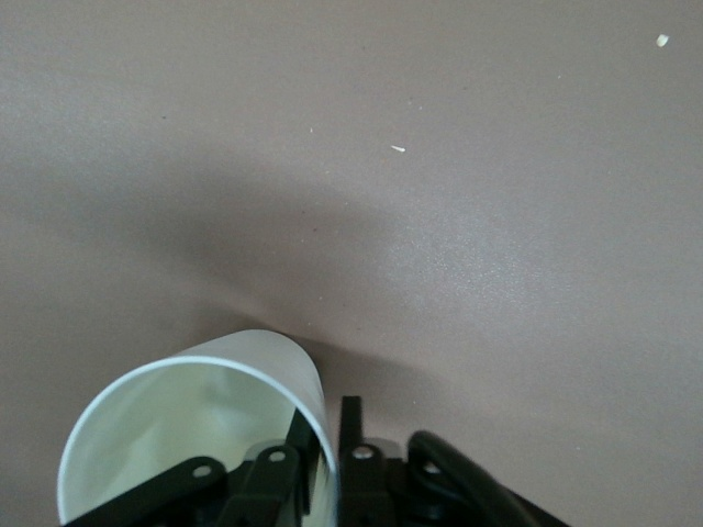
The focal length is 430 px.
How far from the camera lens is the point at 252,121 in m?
0.186

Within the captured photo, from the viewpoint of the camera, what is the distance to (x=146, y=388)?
145 mm

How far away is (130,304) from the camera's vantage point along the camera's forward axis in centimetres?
19.0

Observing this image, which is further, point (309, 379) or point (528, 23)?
point (528, 23)

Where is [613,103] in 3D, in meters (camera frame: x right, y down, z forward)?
(0.117, -0.073, 0.190)

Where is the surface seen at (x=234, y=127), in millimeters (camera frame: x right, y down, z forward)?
(-53, -60, 186)

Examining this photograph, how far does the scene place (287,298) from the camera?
0.191 metres

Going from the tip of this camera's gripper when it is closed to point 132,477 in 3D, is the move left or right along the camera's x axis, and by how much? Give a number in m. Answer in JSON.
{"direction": "left", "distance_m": 0.063}

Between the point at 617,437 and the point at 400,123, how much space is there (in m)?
0.179

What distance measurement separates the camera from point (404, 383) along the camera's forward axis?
195 mm

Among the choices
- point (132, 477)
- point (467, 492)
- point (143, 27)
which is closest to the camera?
point (467, 492)

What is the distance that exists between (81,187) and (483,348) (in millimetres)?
194

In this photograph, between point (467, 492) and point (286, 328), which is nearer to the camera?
point (467, 492)

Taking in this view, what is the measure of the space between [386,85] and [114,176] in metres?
0.126

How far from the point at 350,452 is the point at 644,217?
17.1cm

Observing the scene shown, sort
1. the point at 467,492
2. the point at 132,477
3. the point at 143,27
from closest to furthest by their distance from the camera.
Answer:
the point at 467,492 → the point at 132,477 → the point at 143,27

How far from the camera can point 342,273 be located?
0.191 m

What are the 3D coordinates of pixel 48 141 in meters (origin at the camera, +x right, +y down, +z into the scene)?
(-0.134, -0.054, 0.184)

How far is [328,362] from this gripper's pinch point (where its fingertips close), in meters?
0.034

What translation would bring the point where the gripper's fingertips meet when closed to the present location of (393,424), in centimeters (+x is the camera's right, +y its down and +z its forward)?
(2.9, 1.4, 3.2)

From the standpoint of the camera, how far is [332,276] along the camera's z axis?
0.191 metres

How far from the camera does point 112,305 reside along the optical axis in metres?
0.189

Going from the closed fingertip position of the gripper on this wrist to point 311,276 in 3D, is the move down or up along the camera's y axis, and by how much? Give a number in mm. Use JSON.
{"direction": "up", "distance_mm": 55}

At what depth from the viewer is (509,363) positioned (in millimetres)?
196

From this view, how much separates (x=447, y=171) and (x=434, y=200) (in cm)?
1.4

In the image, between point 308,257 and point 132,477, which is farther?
point 308,257

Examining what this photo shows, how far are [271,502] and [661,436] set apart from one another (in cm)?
19.9
